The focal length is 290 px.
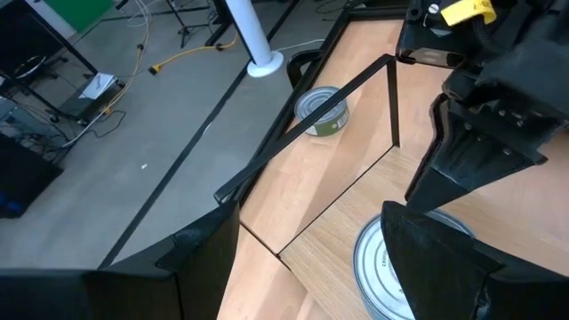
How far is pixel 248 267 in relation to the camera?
1.253 feet

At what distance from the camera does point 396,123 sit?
329 mm

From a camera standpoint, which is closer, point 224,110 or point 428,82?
point 428,82

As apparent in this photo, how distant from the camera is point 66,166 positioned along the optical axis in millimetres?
2525

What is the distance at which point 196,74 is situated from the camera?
8.718 ft

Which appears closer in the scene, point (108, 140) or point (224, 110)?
point (224, 110)

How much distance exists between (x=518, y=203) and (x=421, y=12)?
0.871 feet

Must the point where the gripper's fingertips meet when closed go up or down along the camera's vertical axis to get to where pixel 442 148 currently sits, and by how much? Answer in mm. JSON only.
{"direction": "up", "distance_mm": 28}

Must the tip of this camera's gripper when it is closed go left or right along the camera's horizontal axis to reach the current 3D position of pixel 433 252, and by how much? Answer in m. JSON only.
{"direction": "right", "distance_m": 0.028}

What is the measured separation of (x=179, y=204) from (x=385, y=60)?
173.9 centimetres

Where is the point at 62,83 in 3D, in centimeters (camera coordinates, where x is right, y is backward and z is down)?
(-265.1, -335.8, -93.9)

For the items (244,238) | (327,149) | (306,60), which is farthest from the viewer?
(306,60)

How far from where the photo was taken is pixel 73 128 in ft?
9.448

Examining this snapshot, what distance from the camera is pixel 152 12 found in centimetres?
409.2

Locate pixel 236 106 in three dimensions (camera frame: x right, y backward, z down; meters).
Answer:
(-0.380, -2.171, -0.426)

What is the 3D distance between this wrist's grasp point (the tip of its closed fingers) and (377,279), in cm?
11.7

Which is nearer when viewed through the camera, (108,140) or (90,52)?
(108,140)

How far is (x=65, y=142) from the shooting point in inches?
108.56

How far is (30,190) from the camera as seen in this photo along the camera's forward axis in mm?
2396

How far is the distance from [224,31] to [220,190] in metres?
3.162

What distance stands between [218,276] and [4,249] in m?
2.990

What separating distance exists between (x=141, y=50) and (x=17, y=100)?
1.354m

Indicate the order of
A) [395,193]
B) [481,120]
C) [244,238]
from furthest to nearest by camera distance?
[244,238], [395,193], [481,120]

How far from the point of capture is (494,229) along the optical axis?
0.272 metres

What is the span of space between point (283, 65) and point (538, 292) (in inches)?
94.19

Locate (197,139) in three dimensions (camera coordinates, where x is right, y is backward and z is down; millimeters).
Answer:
(-653, -2097, -172)

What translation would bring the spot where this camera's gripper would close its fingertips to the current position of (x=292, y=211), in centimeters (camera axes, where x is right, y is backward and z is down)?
(-0.2, -30.0, 5.0)
